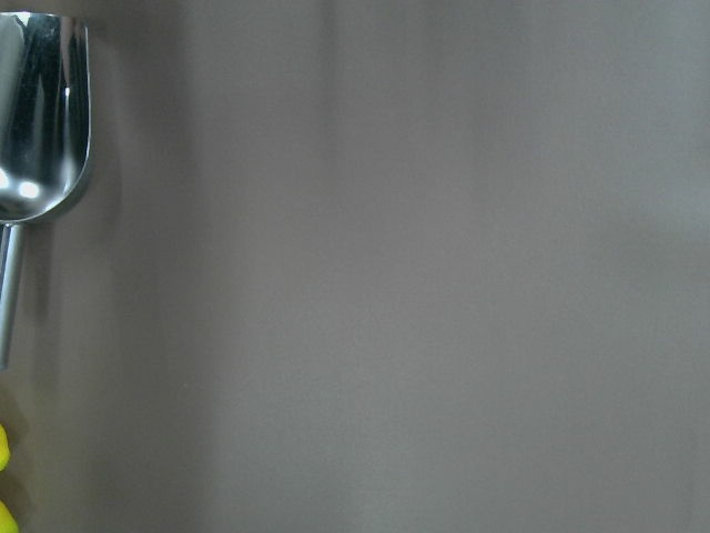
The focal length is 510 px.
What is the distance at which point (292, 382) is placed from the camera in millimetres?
380

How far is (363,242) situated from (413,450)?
0.16 m

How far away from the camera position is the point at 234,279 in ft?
1.22

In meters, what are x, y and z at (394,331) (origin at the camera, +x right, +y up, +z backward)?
(0.028, -0.049, -0.375)

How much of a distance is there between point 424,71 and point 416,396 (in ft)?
0.76

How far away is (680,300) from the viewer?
1.215 ft

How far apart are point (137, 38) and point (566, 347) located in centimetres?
37.4

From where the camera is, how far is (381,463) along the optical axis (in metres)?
0.39

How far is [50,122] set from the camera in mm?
342

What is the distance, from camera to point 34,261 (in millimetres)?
370

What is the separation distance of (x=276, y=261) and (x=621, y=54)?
0.28m

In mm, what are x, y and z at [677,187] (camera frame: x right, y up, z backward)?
(226, 55, -361)

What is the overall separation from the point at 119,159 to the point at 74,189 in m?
0.04

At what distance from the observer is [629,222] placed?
364mm

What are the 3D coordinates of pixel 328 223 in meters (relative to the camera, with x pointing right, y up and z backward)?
(-0.020, 0.029, -0.366)

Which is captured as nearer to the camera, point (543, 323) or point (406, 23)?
point (406, 23)

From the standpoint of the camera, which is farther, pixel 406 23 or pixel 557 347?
pixel 557 347

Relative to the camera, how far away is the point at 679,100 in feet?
1.16

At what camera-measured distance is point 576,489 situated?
0.39 metres

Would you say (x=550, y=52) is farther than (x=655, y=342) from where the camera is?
No

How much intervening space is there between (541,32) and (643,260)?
0.575ft
